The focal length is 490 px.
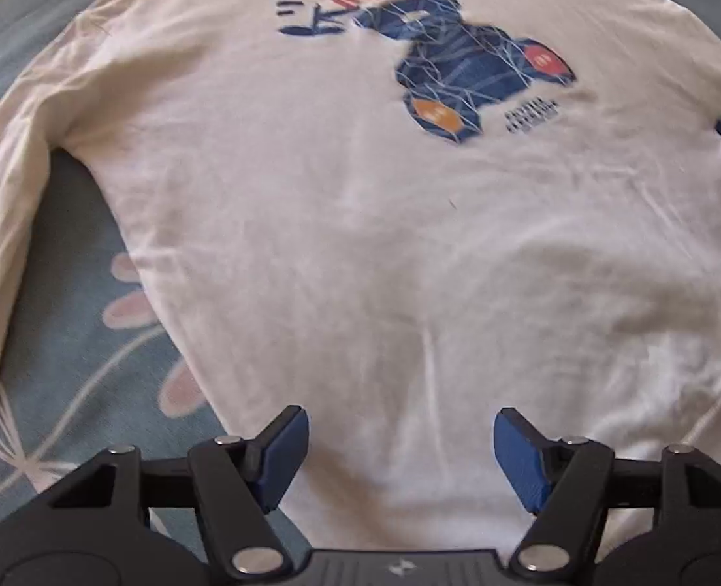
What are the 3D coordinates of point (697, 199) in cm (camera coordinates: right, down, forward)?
(17.4, -5.0, 20.6)

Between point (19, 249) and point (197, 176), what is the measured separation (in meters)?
0.10

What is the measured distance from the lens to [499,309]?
187 mm

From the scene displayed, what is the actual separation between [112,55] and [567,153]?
284 millimetres

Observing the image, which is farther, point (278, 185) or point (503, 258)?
point (278, 185)

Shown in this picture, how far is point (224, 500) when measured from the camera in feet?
0.25

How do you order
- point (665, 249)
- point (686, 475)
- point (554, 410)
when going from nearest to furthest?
point (686, 475) < point (554, 410) < point (665, 249)

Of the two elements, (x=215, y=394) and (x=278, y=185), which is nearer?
(x=215, y=394)

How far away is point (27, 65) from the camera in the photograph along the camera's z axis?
0.27 metres

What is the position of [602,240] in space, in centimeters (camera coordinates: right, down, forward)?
(10.7, -2.4, 19.7)

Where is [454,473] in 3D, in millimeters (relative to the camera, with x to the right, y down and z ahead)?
(33, 65, 164)

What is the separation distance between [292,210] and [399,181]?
49mm

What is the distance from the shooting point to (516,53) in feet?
0.81

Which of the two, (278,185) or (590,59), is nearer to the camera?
(278,185)

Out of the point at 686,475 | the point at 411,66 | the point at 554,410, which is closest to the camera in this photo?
the point at 686,475

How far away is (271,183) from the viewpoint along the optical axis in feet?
0.71

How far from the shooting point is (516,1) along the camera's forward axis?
0.885 feet

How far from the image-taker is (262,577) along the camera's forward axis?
0.06m

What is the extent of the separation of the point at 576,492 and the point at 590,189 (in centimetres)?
17.5

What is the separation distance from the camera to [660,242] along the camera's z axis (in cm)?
19.6

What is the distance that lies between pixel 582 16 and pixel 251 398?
307mm

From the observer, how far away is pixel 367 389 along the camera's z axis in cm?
17.8

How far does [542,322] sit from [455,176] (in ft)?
0.25
